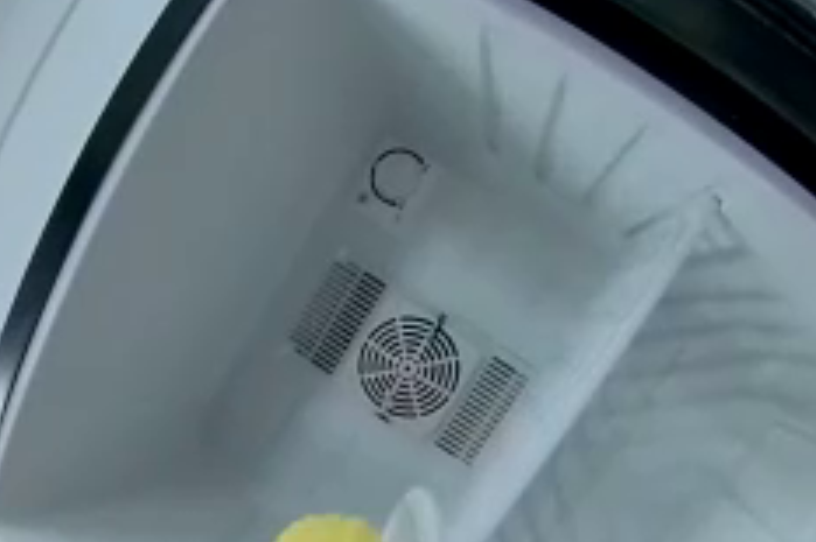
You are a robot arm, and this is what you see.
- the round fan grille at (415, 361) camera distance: 0.409m.
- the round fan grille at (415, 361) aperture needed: 0.080m.
